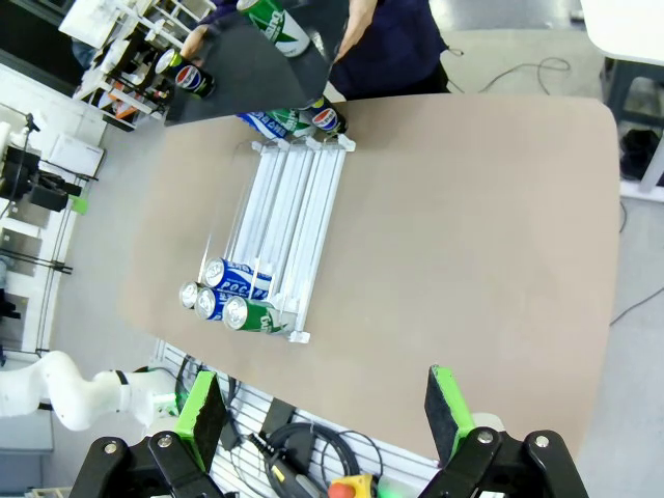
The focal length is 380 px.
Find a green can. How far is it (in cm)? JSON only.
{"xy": [250, 315], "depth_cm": 55.4}
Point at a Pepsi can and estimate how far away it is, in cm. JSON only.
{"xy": [224, 275], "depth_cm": 59.4}
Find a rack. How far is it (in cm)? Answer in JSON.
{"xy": [284, 210], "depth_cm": 73.2}
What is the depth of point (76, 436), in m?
2.764
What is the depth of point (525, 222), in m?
0.501
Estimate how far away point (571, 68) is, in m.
1.286
